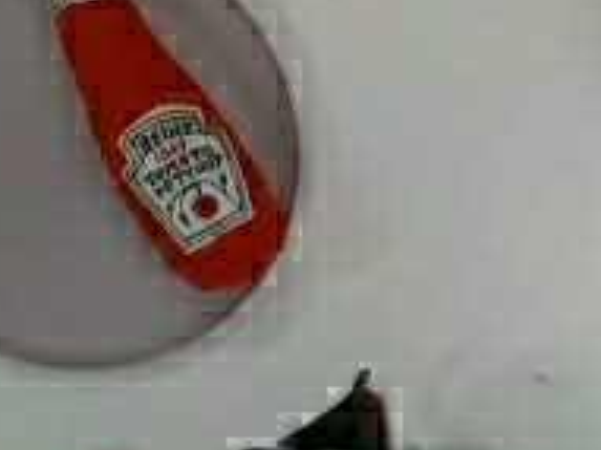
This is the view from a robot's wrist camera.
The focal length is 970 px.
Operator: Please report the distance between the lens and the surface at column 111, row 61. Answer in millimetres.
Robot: Maybe 552 mm.
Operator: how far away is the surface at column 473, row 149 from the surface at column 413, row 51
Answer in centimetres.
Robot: Roughly 6.9 cm.
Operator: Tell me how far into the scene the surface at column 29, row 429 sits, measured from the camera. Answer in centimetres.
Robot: 59.0 cm, roughly.
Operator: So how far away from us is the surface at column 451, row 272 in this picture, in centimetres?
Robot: I'd estimate 58.8 cm.
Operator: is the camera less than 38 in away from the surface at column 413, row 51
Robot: Yes
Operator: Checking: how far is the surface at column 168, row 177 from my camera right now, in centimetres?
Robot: It's about 54.6 cm away.
